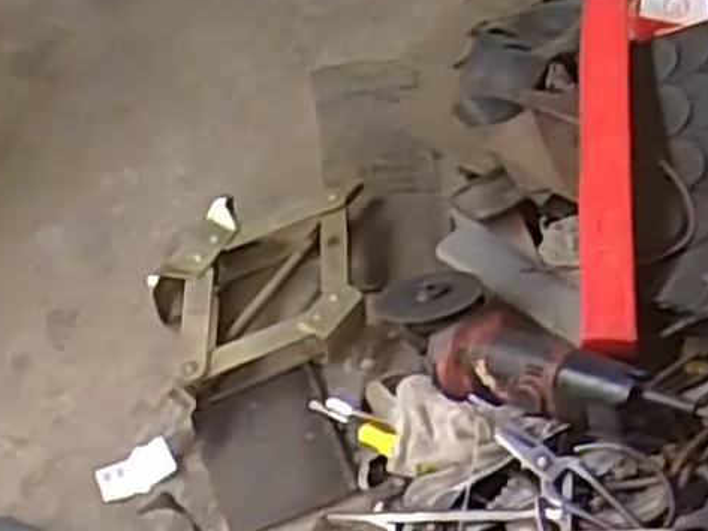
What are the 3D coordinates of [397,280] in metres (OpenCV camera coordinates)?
(0.036, 0.013, 0.919)

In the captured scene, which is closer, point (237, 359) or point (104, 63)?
point (237, 359)

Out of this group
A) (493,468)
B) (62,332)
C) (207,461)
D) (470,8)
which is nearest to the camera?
(493,468)

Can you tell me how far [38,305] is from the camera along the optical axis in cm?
102.5

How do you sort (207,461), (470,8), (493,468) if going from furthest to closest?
(470,8) > (207,461) > (493,468)

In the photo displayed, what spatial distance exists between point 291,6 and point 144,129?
203 mm

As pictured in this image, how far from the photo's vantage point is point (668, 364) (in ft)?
2.742

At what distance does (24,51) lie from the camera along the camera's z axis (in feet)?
3.981

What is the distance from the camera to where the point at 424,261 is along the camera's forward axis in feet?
3.152

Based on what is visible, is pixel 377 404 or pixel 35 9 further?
pixel 35 9

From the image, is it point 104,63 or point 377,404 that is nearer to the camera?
point 377,404

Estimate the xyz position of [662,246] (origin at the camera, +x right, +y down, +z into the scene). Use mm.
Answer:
(253, -16, 889)

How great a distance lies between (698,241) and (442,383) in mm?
239

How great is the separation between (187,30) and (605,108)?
47.6 centimetres

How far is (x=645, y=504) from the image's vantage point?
0.766 m

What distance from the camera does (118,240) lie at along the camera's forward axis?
1046 mm

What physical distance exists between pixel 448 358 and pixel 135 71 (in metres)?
0.510

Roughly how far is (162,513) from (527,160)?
0.434m

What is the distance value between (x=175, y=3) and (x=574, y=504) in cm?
70.9

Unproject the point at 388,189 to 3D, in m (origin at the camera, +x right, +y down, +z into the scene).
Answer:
(0.033, -0.072, 1.040)

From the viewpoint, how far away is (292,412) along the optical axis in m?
0.925

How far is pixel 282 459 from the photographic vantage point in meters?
0.903

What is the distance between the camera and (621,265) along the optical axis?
85.8 cm
